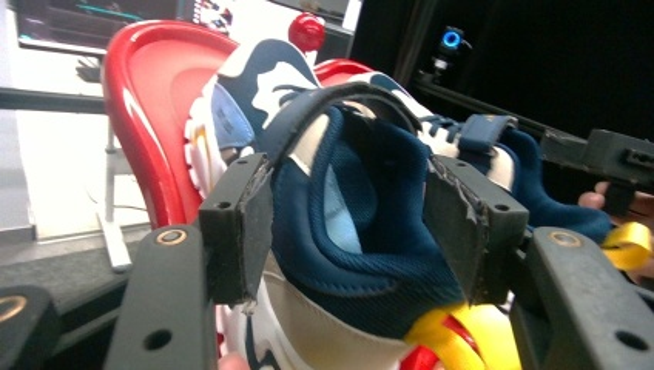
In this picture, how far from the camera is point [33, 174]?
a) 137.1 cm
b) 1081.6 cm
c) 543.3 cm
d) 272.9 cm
a)
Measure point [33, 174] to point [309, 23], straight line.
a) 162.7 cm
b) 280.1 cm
a)
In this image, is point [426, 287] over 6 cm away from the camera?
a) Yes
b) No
a)
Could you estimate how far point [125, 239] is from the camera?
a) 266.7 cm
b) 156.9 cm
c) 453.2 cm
b)
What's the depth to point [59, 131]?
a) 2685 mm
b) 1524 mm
b)
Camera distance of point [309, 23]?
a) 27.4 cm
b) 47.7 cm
a)
